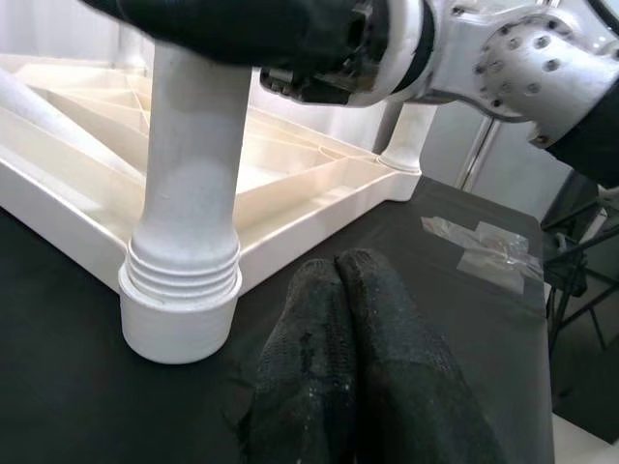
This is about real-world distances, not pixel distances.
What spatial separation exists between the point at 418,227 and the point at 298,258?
18.3 cm

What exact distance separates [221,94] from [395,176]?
1.060ft

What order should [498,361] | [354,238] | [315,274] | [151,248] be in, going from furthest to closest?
1. [354,238]
2. [498,361]
3. [151,248]
4. [315,274]

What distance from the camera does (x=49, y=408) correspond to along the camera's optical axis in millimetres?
152

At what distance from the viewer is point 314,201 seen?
39.3 centimetres

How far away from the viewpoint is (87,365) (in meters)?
0.171

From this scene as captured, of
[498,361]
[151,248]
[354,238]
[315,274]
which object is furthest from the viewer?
[354,238]

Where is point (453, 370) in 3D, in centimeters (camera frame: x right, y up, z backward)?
(2.2, -2.1, -6.1)

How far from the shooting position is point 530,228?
20.68 inches

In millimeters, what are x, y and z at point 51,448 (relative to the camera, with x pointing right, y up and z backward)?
(-94, -77, -141)

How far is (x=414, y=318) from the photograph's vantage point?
0.224ft

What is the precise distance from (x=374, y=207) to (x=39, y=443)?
14.33 inches

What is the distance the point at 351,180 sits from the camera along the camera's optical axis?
1.465 feet

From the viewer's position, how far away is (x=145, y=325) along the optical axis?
6.68 inches

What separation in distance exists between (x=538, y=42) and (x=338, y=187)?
26.8cm

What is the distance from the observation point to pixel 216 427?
0.162 m

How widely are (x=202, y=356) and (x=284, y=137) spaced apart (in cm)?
33.4

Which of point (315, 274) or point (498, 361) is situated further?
point (498, 361)

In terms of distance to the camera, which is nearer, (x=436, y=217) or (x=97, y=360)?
(x=97, y=360)

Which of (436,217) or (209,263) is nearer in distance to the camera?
(209,263)

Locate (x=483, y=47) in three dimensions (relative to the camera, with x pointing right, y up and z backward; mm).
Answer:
(85, 93, -197)

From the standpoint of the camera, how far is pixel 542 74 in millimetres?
187

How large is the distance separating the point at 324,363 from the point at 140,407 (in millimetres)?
134
